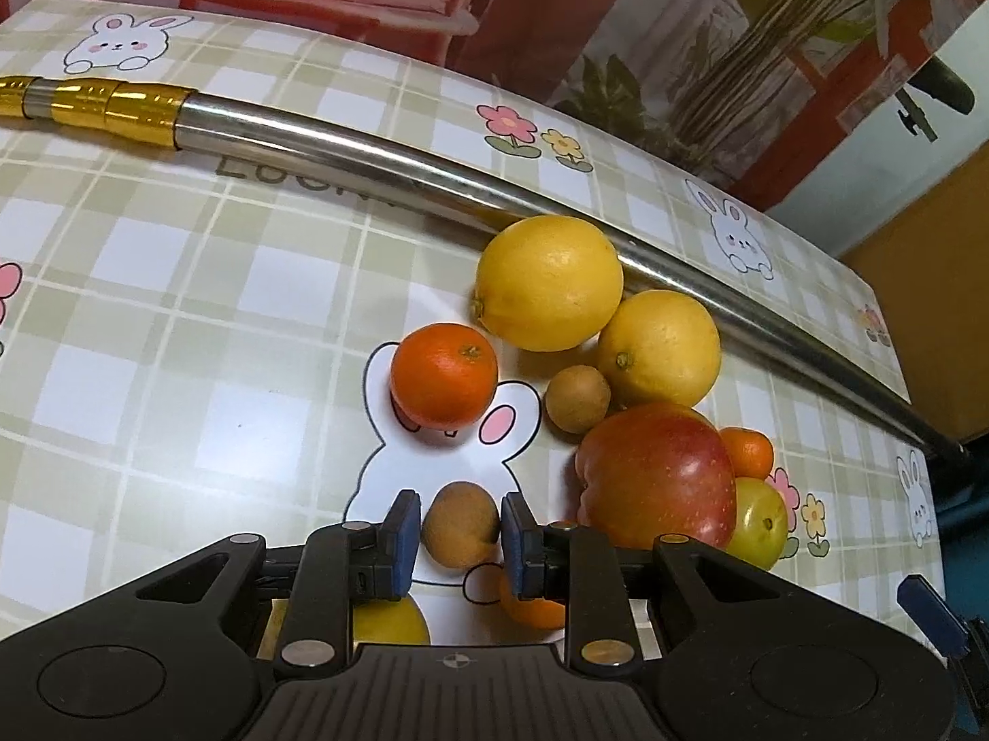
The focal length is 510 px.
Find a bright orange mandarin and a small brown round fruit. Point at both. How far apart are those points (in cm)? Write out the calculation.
Bright orange mandarin: at (445, 374), depth ≈ 16.8 cm
Small brown round fruit: at (460, 524), depth ≈ 15.6 cm
Difference in the image plane ≈ 4.7 cm
Depth difference = 16.8 - 15.6 = 1.2 cm
Straight-line distance = √(difference in the image plane² + depth difference²) = √(4.7² + 1.2²) = 4.9 cm
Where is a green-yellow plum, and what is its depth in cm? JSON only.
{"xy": [763, 522], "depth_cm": 18.2}
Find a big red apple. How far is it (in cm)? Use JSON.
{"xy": [658, 474], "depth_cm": 15.9}
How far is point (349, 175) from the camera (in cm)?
20.6
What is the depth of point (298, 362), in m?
0.180
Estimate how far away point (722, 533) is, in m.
0.157
